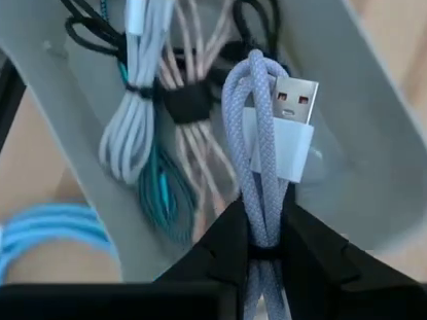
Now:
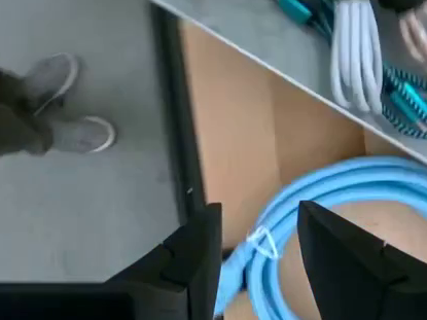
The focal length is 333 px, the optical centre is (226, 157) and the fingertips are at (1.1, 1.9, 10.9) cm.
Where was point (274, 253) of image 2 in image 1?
out of view
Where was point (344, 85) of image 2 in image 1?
[107, 150]
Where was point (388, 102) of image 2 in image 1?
[147, 181]
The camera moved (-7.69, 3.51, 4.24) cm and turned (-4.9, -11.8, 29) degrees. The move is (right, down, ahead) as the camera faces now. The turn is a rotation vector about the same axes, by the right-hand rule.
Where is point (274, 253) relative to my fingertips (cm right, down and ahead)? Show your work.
In image 1: out of view, so can't triangulate
Depth by eye ≈ 18.0 cm
Right of the camera = (x - centre x) × depth / focal length = (274 - 226) × 18.0 / 333 = 2.6 cm
Down from the camera = (y - centre y) × depth / focal length = (253 - 157) × 18.0 / 333 = 5.2 cm
From the fingertips = (right, down, depth) - fingertips = (2.6, 5.2, 18.0) - (1.1, 1.9, 10.9) = (1.5, 3.3, 7.1) cm
Is that point where the fingertips would close? no
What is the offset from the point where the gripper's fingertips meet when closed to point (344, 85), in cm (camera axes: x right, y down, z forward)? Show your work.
In image 1: (107, 150)
Lens distortion: small
Without the rotation = (107, 150) rotated by (4.9, 11.8, -29) degrees = (181, 163)
Parallax in x = 181 - 344 = -163 px
Pixels from centre = 181 - 226 = -45 px
Depth = (focal length × move right - pixels from centre × move ahead) / parallax = (333 × (-7.69) - (-45) × 4.24) / (-163) = (-2560.77 - (-190.8)) / (-163) = -2369.97 / (-163) = 14.5 cm
Right of the camera = (x - centre x) × depth / focal length = (344 - 226) × 14.5 / 333 = 5.1 cm
Down from the camera = (y - centre y) × depth / focal length = (85 - 157) × 14.5 / 333 = -3.1 cm
From the fingertips = (right, down, depth) - fingertips = (5.1, -3.1, 14.5) - (1.1, 1.9, 10.9) = (4.0, -5.0, 3.6) cm
Is that point where the fingertips would close? no
